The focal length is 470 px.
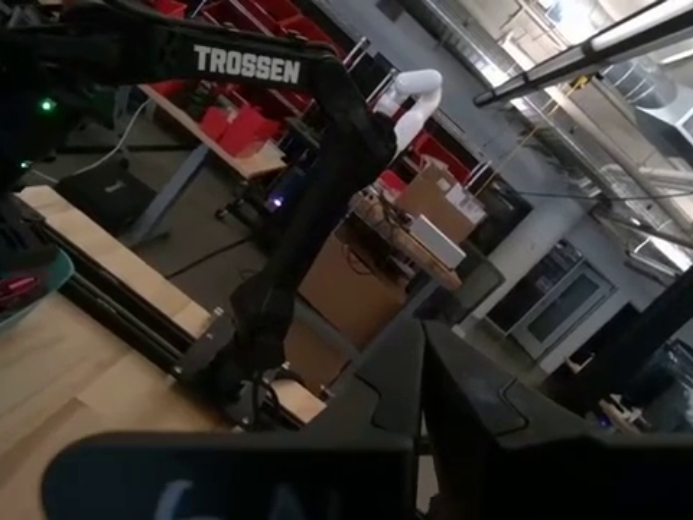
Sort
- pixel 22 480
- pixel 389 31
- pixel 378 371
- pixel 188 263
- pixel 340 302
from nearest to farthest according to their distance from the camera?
pixel 378 371
pixel 22 480
pixel 340 302
pixel 188 263
pixel 389 31

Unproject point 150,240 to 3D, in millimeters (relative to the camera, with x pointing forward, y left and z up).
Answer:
(2669, 1075, 107)

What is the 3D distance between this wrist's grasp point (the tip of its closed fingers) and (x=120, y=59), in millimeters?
368

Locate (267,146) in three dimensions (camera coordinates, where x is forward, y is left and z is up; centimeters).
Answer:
(260.6, 42.6, 62.0)

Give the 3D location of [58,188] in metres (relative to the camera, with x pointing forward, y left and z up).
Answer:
(2.156, 1.267, 0.315)

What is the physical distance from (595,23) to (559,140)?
170.7cm

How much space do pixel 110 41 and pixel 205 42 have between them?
0.235 feet

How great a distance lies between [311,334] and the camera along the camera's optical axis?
2372mm

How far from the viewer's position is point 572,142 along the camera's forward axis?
4.768 m

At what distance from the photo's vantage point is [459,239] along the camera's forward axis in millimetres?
2503

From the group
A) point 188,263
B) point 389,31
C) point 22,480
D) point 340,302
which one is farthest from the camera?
point 389,31

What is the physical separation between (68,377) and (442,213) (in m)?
2.190

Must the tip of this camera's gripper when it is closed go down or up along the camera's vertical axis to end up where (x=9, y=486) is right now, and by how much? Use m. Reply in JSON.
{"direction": "down", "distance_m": 0.163}

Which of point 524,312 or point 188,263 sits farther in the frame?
point 524,312

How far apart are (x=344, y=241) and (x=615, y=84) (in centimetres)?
268.9

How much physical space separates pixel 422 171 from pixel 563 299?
3.192 meters

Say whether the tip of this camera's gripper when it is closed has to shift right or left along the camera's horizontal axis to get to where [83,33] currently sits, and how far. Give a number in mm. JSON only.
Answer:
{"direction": "left", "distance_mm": 212}

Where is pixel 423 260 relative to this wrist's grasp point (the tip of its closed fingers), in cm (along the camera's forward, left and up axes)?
(208.3, -34.8, 1.6)

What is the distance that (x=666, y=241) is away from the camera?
4.742 metres

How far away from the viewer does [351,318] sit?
233.1 centimetres

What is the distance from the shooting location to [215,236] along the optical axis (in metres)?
3.312

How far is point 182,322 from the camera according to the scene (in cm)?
72.2

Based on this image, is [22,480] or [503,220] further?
[503,220]

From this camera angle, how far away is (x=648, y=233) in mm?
4822

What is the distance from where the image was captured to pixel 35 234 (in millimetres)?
414

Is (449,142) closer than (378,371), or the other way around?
(378,371)

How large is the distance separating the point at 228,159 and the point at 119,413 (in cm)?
161.1
